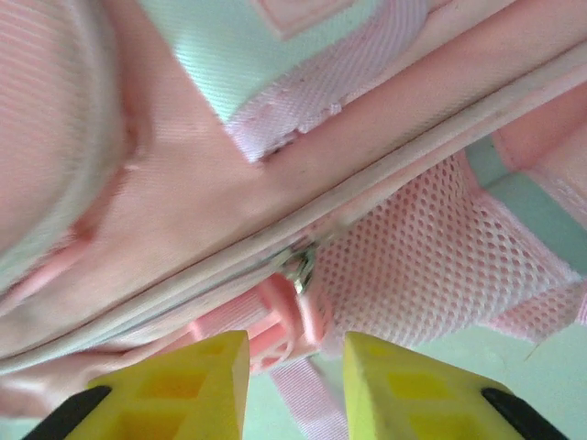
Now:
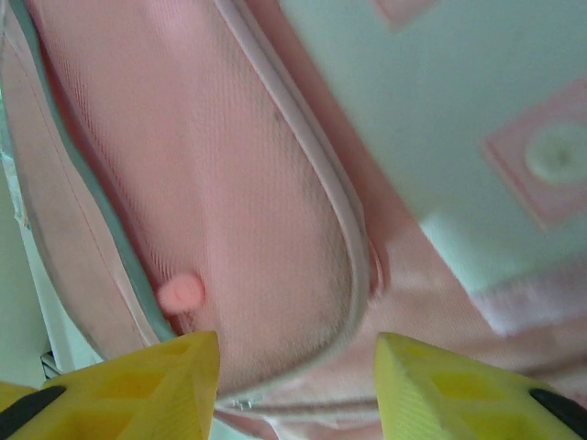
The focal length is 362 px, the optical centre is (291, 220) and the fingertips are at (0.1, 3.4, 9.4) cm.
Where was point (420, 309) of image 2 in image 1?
[186, 163]
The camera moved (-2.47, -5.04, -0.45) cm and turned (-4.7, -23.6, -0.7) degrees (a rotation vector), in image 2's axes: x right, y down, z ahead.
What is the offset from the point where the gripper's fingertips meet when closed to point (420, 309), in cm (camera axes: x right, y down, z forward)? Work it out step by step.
In image 1: (186, 163)
Lens distortion: small
Without the rotation = (186, 163) rotated by (4.7, 23.6, 0.7) degrees = (339, 134)
Disparity in y = 134 - 309 = -175 px
Pixels from centre = 134 - 220 = -86 px
Depth = (focal length × move down - pixels from centre × move ahead) / disparity = (362 × (-5.04) - (-86) × (-0.45)) / (-175) = (-1824.48 - 38.7) / (-175) = -1863.18 / (-175) = 10.6 cm
Right of the camera = (x - centre x) × depth / focal length = (420 - 291) × 10.6 / 362 = 3.8 cm
Down from the camera = (y - centre y) × depth / focal length = (309 - 220) × 10.6 / 362 = 2.6 cm
Offset = (right, down, depth) - fingertips = (3.8, 2.6, 10.6) - (0.1, 3.4, 9.4) = (3.7, -0.8, 1.2) cm
Is that point where the fingertips would close? maybe
